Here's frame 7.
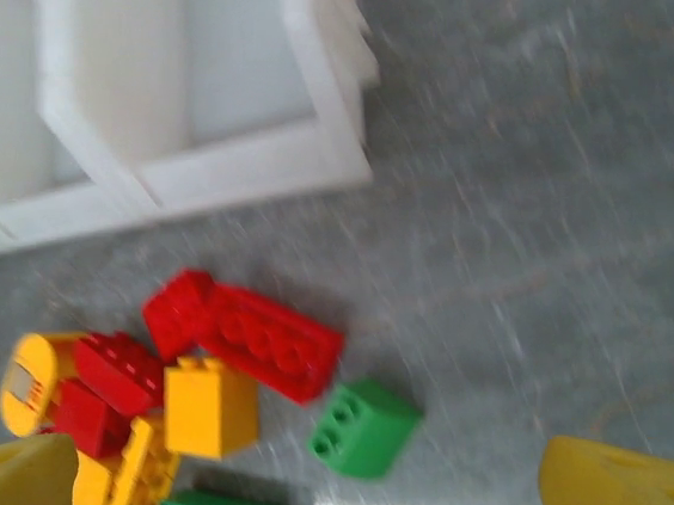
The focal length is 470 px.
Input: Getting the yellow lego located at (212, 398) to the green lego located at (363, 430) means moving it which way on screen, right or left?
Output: right
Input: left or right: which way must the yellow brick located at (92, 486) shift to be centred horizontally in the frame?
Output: right
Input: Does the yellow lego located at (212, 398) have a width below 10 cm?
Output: yes
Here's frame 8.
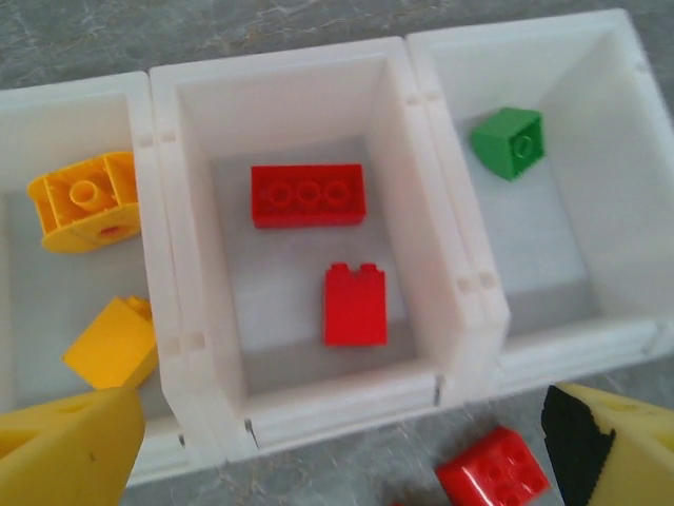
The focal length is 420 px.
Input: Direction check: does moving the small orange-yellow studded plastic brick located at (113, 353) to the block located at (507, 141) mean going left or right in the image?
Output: right
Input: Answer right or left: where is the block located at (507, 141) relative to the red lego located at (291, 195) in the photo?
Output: right
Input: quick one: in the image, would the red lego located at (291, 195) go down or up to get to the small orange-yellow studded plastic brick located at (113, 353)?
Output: down
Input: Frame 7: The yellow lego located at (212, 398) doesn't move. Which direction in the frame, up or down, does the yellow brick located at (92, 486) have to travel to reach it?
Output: up
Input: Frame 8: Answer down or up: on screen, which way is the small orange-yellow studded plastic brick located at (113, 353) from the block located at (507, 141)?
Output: down
